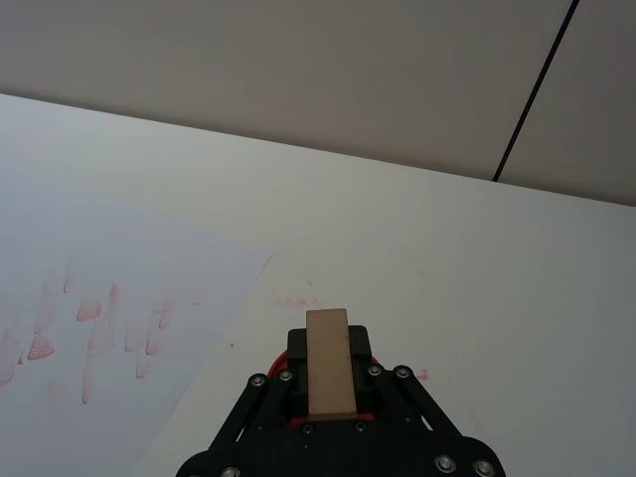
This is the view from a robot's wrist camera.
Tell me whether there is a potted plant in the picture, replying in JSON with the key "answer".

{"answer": "no"}

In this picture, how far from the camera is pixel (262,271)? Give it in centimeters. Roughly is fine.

27 cm

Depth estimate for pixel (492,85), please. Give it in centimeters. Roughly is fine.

31 cm

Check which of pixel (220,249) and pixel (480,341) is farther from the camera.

pixel (220,249)

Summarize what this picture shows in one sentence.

A black gripper with a light brown rectangular block between its jaws is over a white surface with reddish smears, in front of a plain wall with a dark line on it.

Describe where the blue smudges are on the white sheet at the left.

The smudges on the sheet at the left are red, not blue.

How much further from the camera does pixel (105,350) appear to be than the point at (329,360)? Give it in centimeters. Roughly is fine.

7 cm

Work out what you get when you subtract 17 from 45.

It's 28.

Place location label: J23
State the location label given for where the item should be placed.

The item should be placed at J23.

